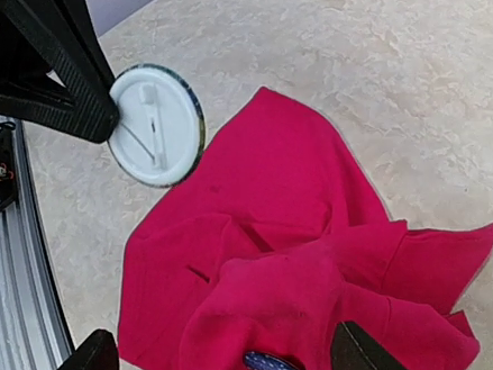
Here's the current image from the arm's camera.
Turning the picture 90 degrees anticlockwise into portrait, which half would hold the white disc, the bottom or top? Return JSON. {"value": "bottom"}
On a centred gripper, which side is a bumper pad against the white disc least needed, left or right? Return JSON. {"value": "right"}
